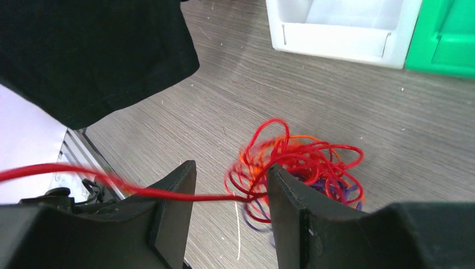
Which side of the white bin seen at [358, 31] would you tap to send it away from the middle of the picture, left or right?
Left
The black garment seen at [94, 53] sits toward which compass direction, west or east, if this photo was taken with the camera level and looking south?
East
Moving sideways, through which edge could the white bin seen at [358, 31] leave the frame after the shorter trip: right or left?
Right
